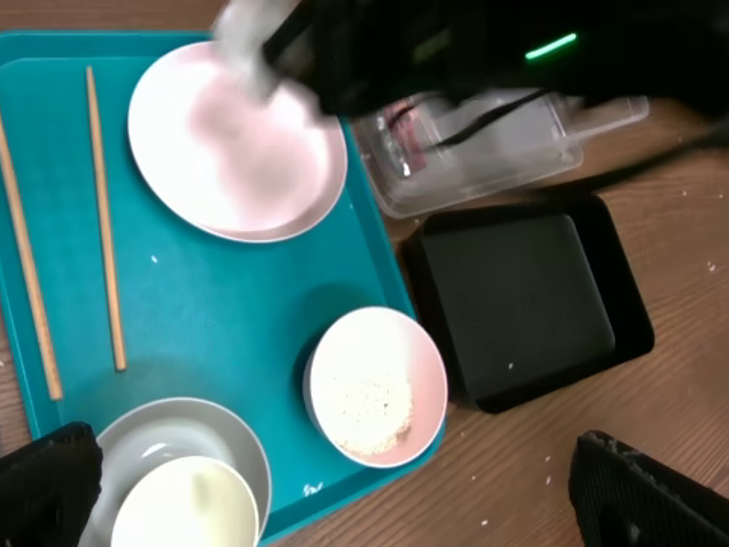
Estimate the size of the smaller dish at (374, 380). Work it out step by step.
True size: about 12.1 cm
Edges: (325, 334), (432, 440)
Apparent size = sqrt((432 - 325)^2 + (440 - 334)^2) = 151 px
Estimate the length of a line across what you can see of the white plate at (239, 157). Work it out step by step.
True size: about 18.3 cm
Edges: (132, 98), (335, 202)
Apparent size = sqrt((335 - 132)^2 + (202 - 98)^2) = 228 px
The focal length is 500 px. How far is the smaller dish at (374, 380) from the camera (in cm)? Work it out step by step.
Distance = focal length * true size / apparent size = 500 * 12.1 / 151 = 40.1 cm
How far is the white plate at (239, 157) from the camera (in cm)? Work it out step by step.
Distance = focal length * true size / apparent size = 500 * 18.3 / 228 = 40.1 cm
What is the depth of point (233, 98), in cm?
43.6
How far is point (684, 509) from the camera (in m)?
0.066
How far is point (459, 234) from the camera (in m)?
0.510
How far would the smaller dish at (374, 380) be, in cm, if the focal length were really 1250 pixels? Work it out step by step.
Distance = focal length * true size / apparent size = 1250 * 12.1 / 151 = 100.2 cm
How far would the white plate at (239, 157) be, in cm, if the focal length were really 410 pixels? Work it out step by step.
Distance = focal length * true size / apparent size = 410 * 18.3 / 228 = 32.9 cm
